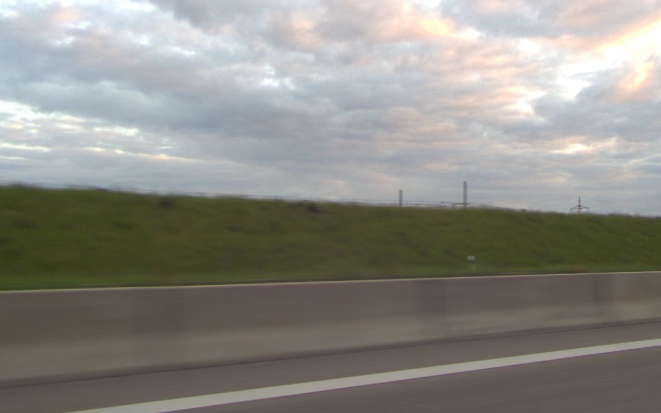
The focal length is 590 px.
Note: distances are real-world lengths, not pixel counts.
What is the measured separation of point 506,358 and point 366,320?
1726 millimetres

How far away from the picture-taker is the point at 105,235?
27.7 metres

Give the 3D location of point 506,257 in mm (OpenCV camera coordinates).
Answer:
(11162, 3072, 36589)

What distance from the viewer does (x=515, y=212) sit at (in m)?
43.4

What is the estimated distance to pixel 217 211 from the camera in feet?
106

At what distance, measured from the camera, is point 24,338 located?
5.59 meters

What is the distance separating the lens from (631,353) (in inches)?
277

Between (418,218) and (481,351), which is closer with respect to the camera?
(481,351)

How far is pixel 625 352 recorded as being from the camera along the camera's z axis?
7.06 m

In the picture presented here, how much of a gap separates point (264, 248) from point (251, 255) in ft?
3.59

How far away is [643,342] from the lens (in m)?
7.74

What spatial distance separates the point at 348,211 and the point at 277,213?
4993mm

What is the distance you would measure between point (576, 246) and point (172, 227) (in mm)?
27842

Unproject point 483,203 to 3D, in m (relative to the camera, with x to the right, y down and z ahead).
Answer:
(11.52, -0.23, 43.57)

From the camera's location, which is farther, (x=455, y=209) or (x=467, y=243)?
(x=455, y=209)

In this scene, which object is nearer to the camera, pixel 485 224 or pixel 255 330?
pixel 255 330

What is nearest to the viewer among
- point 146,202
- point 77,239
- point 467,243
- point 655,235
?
point 77,239

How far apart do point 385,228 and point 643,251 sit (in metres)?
22.5

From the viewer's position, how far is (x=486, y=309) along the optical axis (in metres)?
8.17

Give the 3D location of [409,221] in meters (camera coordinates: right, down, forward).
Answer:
(5.10, 0.94, 37.41)

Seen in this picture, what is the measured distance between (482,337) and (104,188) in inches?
1073

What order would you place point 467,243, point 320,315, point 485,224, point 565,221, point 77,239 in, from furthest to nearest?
point 565,221 → point 485,224 → point 467,243 → point 77,239 → point 320,315

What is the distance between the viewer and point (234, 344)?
638 cm
